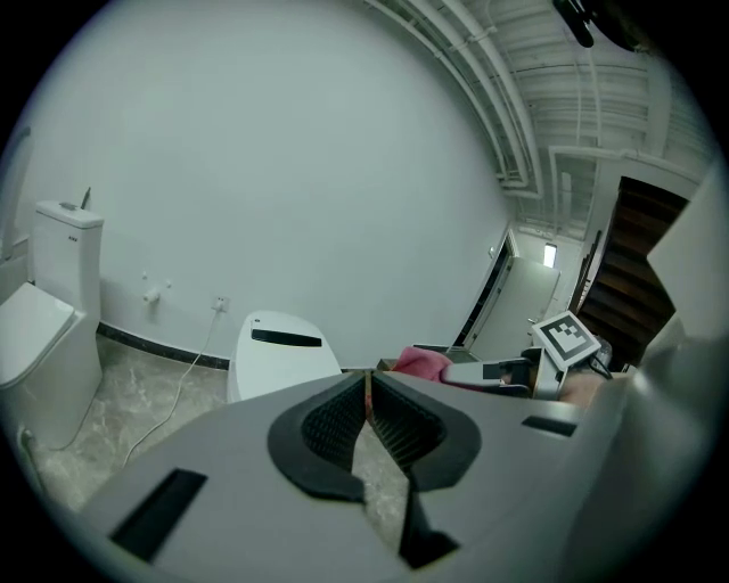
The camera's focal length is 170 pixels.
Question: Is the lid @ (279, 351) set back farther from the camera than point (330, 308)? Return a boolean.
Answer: False

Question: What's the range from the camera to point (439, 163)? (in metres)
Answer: 1.034 metres.

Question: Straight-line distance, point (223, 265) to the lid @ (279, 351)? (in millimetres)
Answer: 492 millimetres.

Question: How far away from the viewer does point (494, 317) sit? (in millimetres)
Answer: 2596 millimetres.

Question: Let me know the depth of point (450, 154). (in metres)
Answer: 1.053 metres.

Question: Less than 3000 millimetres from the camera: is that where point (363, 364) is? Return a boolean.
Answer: True

